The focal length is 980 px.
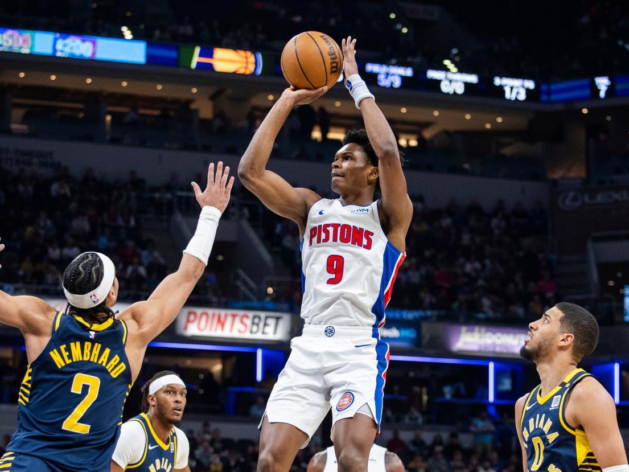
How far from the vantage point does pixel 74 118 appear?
31.3 meters

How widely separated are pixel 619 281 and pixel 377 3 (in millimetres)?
15007

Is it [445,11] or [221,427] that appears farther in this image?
[445,11]

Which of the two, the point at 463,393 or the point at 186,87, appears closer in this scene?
the point at 463,393

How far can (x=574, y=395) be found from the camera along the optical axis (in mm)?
5499

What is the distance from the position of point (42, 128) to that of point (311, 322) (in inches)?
1026

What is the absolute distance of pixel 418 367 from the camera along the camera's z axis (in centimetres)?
2812

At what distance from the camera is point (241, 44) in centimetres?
3221

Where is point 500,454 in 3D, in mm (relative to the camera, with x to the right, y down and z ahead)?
(4263, 5021, 22402)

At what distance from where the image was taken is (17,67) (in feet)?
103

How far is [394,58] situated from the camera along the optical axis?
111ft

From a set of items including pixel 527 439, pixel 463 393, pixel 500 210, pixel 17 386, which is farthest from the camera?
pixel 500 210

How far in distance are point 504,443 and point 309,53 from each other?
18224mm

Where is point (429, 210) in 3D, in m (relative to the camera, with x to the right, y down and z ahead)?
(3.71, -0.83, 31.50)

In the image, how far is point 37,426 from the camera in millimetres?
4758

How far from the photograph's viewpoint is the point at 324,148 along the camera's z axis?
33436 mm

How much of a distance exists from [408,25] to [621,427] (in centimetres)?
1864

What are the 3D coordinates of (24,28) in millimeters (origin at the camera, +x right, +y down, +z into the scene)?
(-8769, -6271, 29638)

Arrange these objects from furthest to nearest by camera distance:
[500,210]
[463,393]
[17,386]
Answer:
[500,210] > [463,393] > [17,386]

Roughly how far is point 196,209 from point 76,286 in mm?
24018

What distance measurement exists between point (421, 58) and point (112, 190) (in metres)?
12.7

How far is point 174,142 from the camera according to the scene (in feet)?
104

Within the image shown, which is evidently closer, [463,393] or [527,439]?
[527,439]
